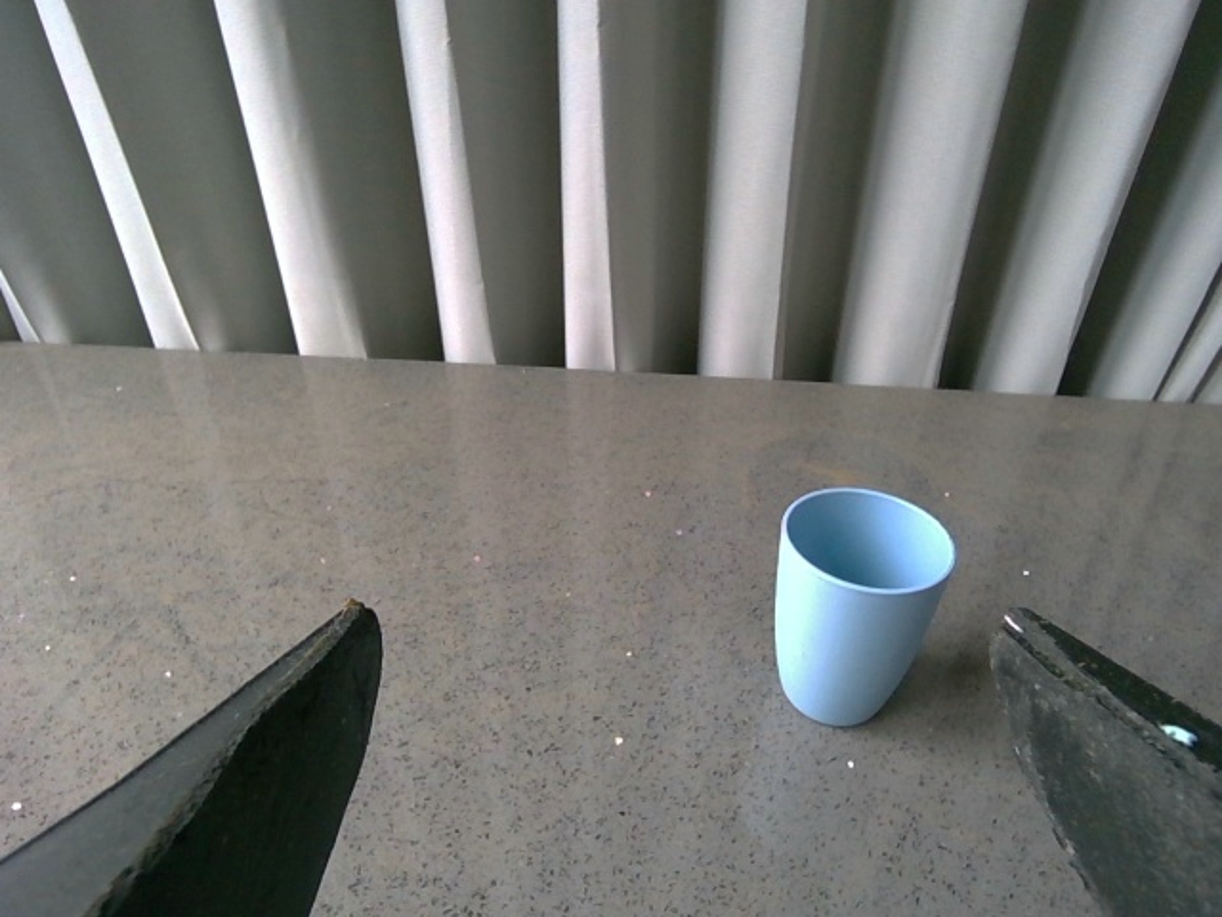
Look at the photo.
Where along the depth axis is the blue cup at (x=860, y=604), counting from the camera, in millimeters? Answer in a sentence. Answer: The blue cup at (x=860, y=604) is at a depth of 324 mm.
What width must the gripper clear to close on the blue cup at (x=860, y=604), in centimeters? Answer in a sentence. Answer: Measured across, the blue cup at (x=860, y=604) comes to 7.0 cm.
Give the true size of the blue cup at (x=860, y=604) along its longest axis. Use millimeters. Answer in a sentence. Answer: The estimate for the length of the blue cup at (x=860, y=604) is 117 mm.
